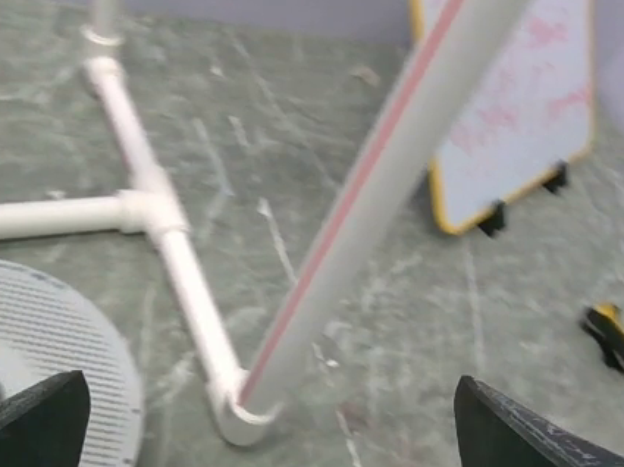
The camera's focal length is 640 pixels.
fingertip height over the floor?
27.6cm
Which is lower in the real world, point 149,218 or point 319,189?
Point 319,189
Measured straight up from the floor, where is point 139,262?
0.0cm
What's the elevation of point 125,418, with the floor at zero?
6.3cm
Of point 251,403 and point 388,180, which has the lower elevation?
Point 251,403
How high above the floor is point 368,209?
22.8cm
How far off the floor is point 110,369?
6.4cm
